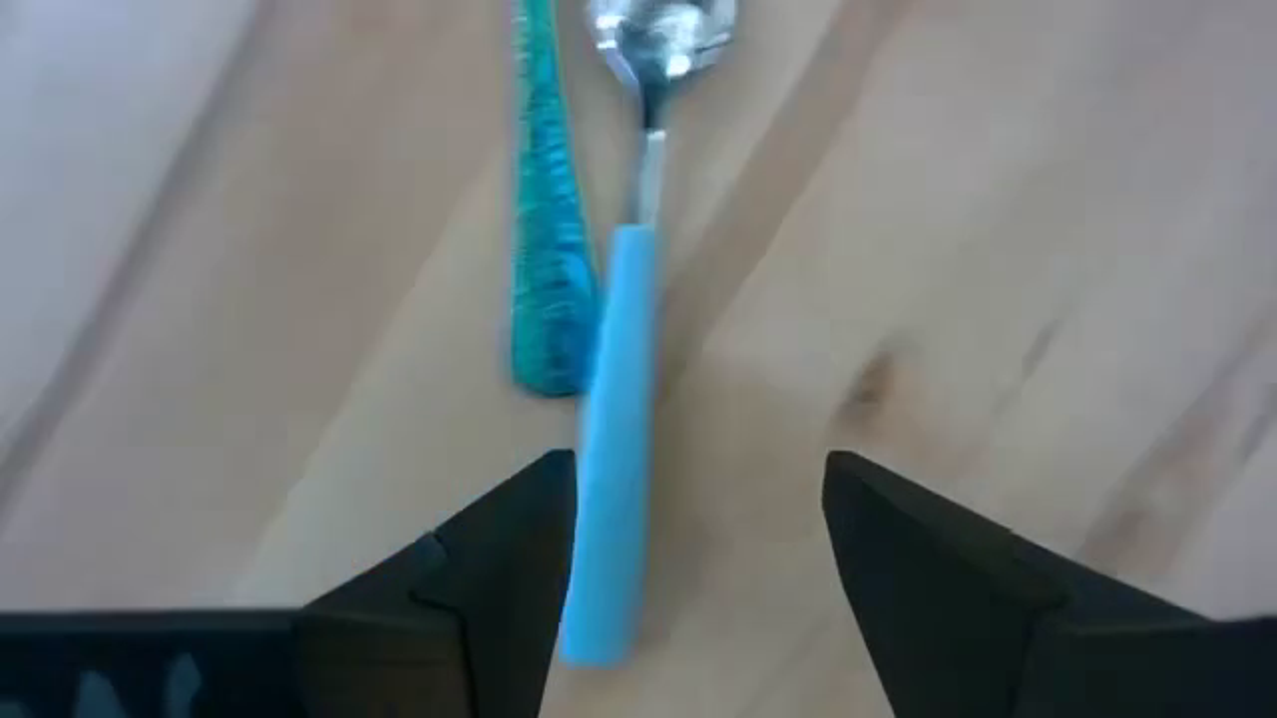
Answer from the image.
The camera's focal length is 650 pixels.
<question>Any idea how wide the light blue handle is? Reply in plain English.</question>
<answer>roughly 0.014 metres</answer>
<question>Calculate the distance from the light blue handle at (609, 549) to the silver-headed spoon at (663, 38). Reply in plain English.</question>
<answer>I get 0.103 metres.</answer>
<question>What's your best estimate of how long the light blue handle is? Reply in plain English.</question>
<answer>close to 0.090 metres</answer>
<question>Say the depth of the silver-headed spoon. Reply in plain English.</question>
<answer>I'd estimate 0.129 metres.</answer>
